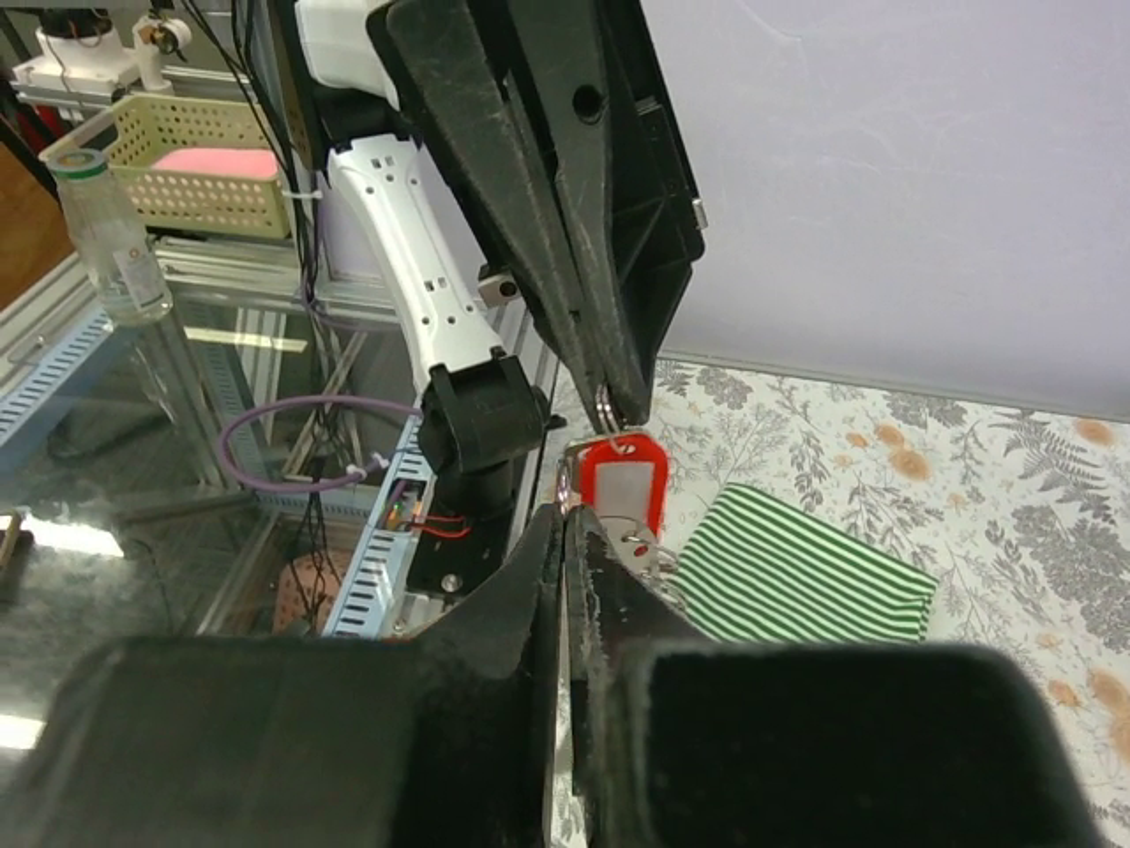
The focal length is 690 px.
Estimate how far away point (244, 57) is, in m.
0.632
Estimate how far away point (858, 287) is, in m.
0.750
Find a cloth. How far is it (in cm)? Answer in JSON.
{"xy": [767, 575], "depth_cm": 55.8}
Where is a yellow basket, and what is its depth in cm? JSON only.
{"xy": [154, 124], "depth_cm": 99.7}
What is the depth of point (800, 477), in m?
0.651
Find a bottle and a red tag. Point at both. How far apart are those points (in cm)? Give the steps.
Bottle: pixel (103, 221), depth ≈ 65.3 cm
Red tag: pixel (622, 467), depth ≈ 16.4 cm
Offset across the image ≈ 50.5 cm
Depth offset = 65.3 - 16.4 = 48.9 cm
Straight-line distance = sqrt(offset across the image^2 + depth offset^2) = sqrt(50.5^2 + 48.9^2) = 70.3 cm
